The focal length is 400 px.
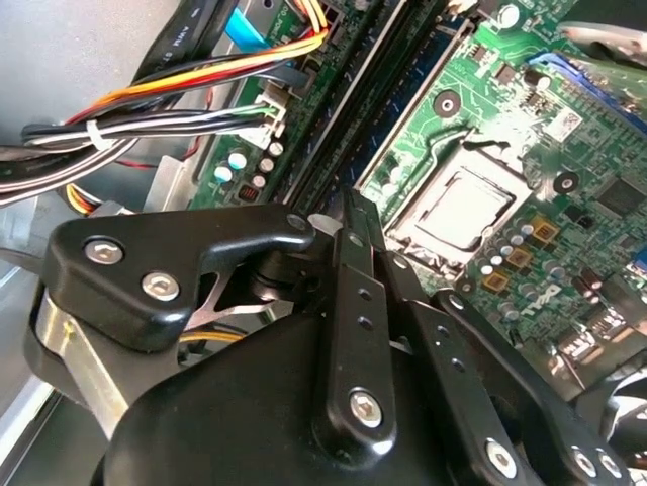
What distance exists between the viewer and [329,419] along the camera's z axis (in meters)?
0.062

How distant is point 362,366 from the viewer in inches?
2.91

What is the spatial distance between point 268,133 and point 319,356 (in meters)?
0.105

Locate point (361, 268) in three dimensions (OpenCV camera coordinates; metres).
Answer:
(0.011, 0.008, 0.109)

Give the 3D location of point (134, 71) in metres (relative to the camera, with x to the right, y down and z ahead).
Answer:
(-0.085, -0.077, 0.181)

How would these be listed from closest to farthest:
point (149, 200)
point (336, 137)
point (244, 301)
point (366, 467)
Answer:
point (366, 467), point (244, 301), point (336, 137), point (149, 200)

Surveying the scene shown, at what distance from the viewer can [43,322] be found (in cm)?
7.4

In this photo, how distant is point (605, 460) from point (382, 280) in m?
0.066

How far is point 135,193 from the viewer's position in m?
0.210

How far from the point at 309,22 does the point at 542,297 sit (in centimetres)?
19.9

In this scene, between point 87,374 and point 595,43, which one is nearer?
point 87,374

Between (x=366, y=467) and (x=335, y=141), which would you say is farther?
(x=335, y=141)

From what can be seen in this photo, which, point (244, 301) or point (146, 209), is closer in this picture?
point (244, 301)

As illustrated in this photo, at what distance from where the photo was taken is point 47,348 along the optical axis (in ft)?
0.255

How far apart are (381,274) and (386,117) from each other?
0.233 ft

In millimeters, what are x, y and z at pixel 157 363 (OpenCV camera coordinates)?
(-29, 22, 71)

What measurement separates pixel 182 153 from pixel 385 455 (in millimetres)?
172

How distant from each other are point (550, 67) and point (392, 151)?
0.073 meters

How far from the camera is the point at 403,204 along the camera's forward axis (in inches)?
7.77

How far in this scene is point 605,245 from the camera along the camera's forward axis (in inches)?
8.42

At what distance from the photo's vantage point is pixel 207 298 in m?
0.098

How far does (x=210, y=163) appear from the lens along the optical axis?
191mm

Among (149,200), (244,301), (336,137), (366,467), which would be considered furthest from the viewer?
(149,200)
